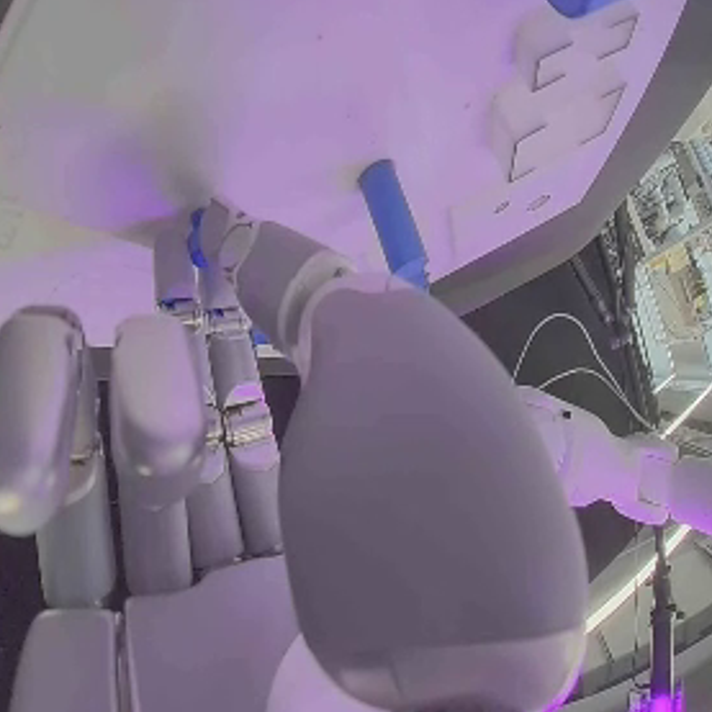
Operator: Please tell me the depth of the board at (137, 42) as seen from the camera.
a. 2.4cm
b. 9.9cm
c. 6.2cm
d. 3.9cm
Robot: c
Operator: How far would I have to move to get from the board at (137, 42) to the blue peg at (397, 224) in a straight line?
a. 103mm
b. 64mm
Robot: a
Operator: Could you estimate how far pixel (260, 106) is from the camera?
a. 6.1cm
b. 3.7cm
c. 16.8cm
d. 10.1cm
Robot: d
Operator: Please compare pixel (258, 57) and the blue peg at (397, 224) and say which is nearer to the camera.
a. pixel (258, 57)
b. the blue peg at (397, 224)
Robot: a
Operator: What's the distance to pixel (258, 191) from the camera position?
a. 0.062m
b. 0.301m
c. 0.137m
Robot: c
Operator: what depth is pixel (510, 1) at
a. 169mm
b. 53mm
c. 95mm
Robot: c
